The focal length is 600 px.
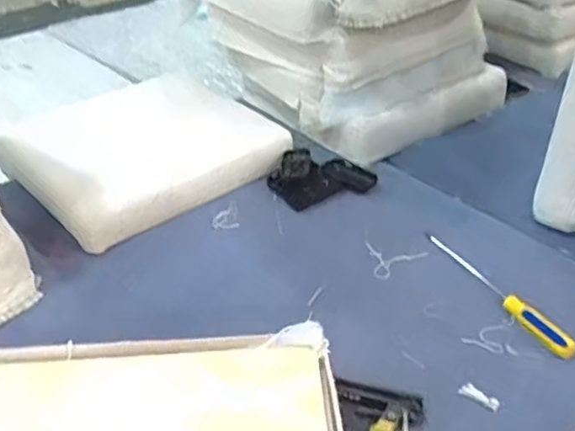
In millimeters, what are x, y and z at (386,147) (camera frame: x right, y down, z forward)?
(202, -138, 1217)

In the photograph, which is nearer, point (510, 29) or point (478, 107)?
point (478, 107)

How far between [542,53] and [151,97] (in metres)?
1.069

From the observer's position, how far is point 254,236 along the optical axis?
39.74 inches

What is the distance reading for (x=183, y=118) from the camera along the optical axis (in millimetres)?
1205

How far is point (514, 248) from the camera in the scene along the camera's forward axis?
98.9cm

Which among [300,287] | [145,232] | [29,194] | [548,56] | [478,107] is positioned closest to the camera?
[300,287]

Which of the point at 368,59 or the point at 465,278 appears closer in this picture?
the point at 465,278

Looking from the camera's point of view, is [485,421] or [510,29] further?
[510,29]

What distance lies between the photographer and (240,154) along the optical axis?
1124 millimetres

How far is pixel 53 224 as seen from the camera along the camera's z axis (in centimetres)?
105.1

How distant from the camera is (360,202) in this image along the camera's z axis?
107.4 centimetres

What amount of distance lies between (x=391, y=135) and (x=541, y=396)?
24.22 inches

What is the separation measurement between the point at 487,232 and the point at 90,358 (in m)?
0.667

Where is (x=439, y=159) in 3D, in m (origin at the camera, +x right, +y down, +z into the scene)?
(0.318, -0.118, 1.260)

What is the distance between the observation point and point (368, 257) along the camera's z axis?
0.978 m

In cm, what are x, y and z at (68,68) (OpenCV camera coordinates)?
(-73.0, -49.0, 201.3)

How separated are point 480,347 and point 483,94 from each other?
713 mm

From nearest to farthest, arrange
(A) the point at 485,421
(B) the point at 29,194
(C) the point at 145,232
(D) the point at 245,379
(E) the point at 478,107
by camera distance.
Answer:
(D) the point at 245,379, (A) the point at 485,421, (C) the point at 145,232, (B) the point at 29,194, (E) the point at 478,107

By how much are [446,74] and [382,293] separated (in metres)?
0.593

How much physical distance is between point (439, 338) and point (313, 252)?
24.9 centimetres

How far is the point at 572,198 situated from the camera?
100.2cm

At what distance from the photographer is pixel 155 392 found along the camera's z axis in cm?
63.3
